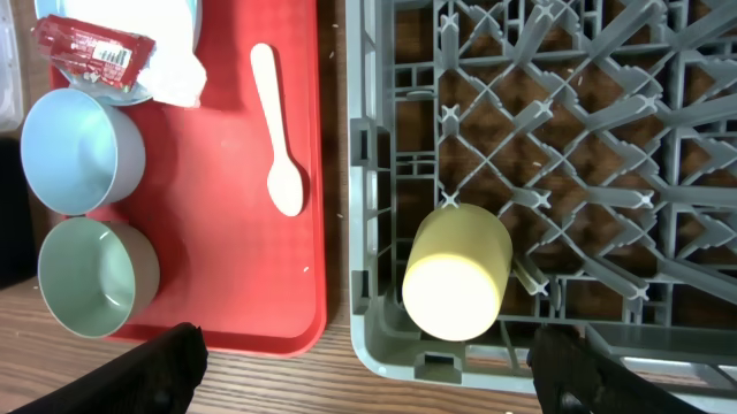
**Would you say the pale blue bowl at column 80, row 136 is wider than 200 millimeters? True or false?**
false

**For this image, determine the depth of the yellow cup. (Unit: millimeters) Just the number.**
201

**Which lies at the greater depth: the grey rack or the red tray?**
red tray

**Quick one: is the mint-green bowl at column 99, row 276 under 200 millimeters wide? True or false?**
true

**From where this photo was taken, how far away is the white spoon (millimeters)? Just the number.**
341

